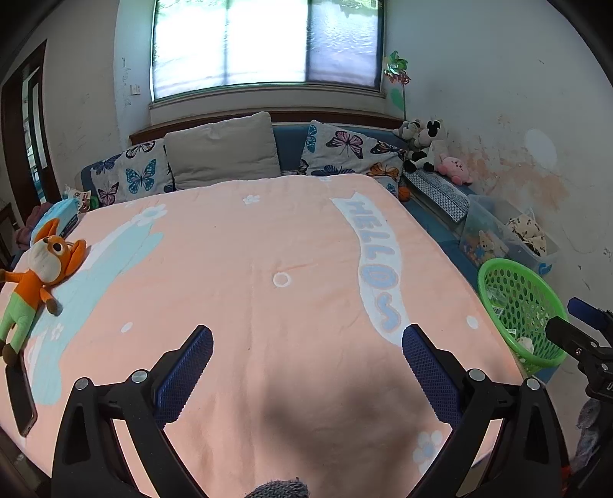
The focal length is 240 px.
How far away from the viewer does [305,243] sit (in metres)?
0.40

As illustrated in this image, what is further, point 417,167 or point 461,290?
point 417,167

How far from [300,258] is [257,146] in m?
0.96

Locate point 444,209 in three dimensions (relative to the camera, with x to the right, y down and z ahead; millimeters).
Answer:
(691, -256, 1014)

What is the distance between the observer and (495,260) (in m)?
0.38

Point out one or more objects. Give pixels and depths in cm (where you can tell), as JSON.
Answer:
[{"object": "dark phone", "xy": [21, 398]}, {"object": "pink blanket", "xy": [249, 268], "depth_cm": 34.4}, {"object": "orange plush dog", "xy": [42, 264]}]

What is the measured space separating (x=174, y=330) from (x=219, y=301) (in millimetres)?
72

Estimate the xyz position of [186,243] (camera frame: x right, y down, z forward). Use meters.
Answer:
(-0.217, -0.031, 0.389)

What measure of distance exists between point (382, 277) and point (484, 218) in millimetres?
735

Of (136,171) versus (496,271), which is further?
(136,171)

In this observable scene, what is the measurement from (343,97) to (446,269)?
76.26 inches

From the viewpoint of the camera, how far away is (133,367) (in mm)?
204

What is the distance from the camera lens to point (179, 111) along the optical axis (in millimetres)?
1461

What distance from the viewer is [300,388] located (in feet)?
0.69

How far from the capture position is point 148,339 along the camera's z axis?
0.24m

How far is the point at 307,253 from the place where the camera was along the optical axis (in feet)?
1.23

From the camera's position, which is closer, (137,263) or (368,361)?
(368,361)

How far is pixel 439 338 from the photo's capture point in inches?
9.95
